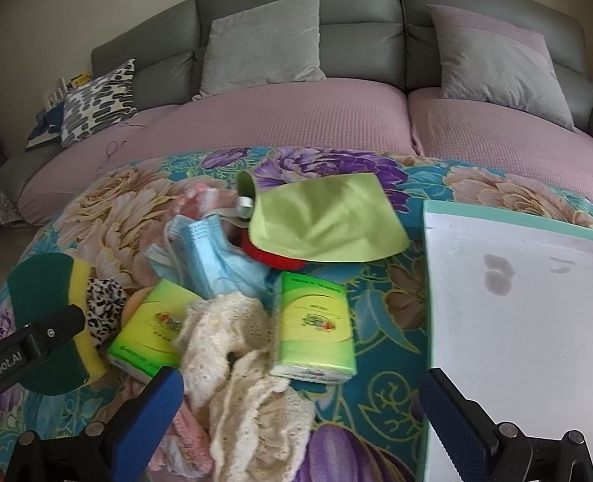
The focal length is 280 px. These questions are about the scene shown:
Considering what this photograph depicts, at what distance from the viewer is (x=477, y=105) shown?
0.513 metres

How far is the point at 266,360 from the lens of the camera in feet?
0.482

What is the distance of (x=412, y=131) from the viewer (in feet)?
1.639

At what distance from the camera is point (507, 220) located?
8.12 inches

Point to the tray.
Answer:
(428, 320)

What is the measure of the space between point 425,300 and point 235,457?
163 millimetres

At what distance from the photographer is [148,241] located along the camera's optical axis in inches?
11.28

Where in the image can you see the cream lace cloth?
[243, 389]

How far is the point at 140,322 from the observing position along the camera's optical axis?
138mm

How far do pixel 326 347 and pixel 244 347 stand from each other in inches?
1.87

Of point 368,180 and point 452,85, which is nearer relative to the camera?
point 368,180

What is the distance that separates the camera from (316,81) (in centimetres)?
69.3

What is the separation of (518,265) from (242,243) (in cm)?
23.6

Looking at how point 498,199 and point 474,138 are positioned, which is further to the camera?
point 474,138

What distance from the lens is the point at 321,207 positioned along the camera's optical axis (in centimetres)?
24.4

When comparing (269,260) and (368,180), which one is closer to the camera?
(269,260)

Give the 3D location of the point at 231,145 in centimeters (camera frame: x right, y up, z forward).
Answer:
(-10.7, 16.4, 45.3)

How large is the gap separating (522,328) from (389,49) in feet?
2.957

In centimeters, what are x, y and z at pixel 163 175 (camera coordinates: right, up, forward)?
(-20.3, 10.7, 39.7)
